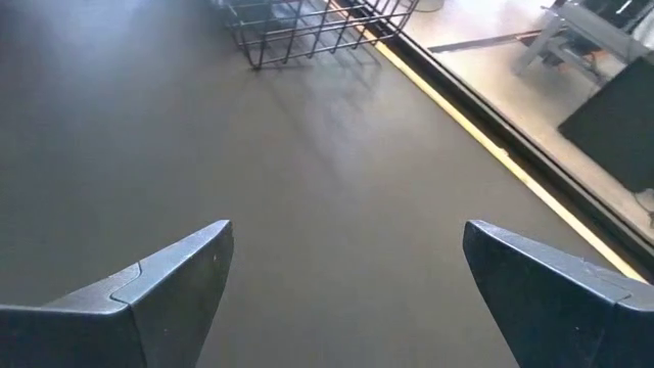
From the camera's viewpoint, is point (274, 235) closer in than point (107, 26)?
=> yes
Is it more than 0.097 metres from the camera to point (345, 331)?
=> yes
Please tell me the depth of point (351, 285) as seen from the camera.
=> approx. 0.188 metres
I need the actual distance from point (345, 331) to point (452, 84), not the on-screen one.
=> approx. 0.268 metres
